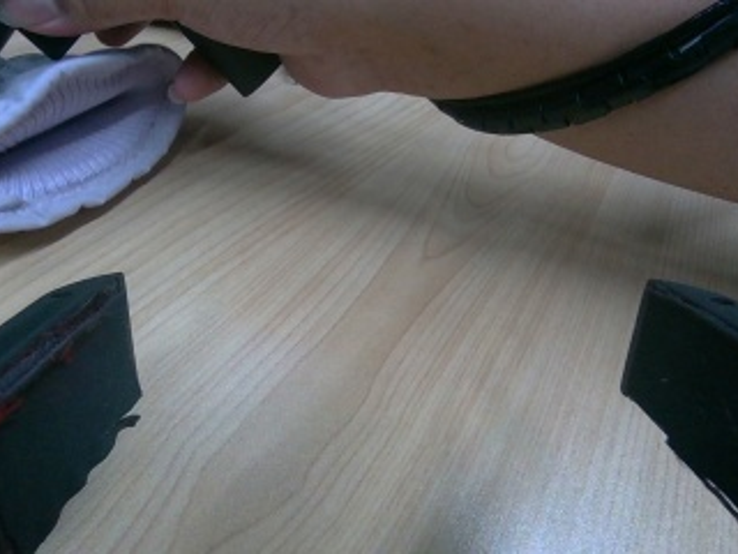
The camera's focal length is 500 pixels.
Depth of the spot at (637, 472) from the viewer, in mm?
141 mm
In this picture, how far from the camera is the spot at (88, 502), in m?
0.109 m
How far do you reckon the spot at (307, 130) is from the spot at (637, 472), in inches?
7.7 in
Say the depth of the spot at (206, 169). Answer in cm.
21.0 cm
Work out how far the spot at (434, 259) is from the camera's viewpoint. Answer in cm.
19.3 cm
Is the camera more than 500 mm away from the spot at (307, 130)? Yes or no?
No
